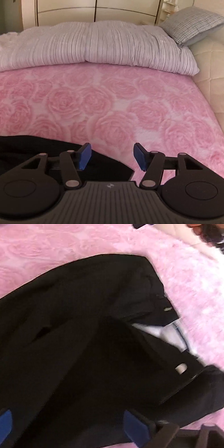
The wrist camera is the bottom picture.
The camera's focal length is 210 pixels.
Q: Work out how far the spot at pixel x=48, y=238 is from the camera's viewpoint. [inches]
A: 20.8 in
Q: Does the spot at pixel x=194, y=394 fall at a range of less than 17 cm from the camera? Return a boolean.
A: false
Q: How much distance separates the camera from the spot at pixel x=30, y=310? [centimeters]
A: 32.2 cm
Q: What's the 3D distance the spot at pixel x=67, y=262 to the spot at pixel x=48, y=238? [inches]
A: 5.6 in
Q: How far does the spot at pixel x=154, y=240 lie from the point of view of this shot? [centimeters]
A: 69.1 cm
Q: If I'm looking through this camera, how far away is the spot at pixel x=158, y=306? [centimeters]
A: 41.0 cm
